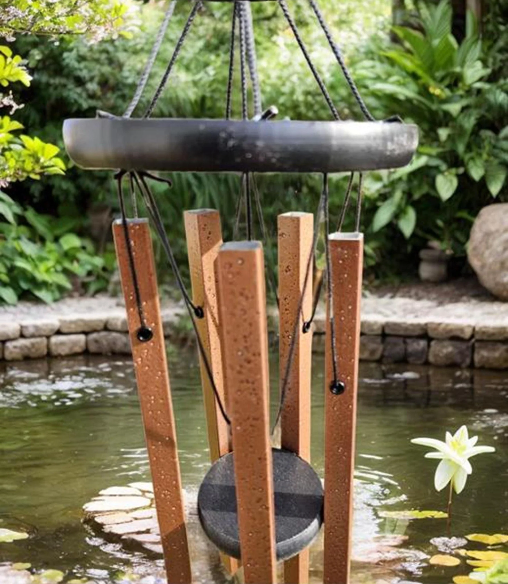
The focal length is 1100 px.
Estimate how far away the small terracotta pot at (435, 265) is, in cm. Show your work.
Edges: (433, 248), (433, 283)
Physical size ≈ 27.2 cm
Size in the image = 283 - 248 = 35 px
Depth = focal length · physical size / size in the image = 1100 · 27.2 / 35 = 854.9 cm
